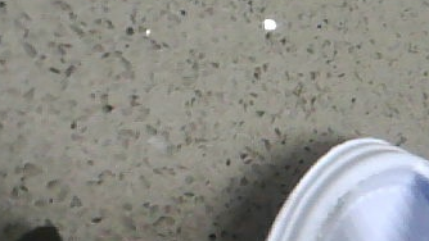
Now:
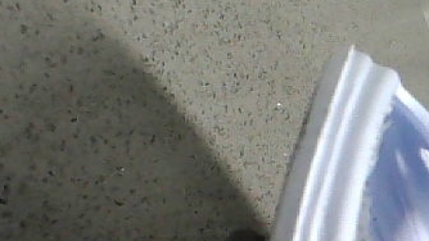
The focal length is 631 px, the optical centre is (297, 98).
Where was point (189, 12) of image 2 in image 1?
out of view
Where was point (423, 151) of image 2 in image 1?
moved
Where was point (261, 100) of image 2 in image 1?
out of view
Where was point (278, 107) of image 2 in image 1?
out of view
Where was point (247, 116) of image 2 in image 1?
out of view
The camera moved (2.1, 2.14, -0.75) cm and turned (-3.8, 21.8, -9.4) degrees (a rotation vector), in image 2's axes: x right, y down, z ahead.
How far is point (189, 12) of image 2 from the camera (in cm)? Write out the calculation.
Match in image 1: out of view, so can't triangulate
Depth ~ 27.6 cm
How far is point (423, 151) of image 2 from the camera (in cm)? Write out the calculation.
Match in image 1: it moved, so can't triangulate
Depth ~ 15.0 cm
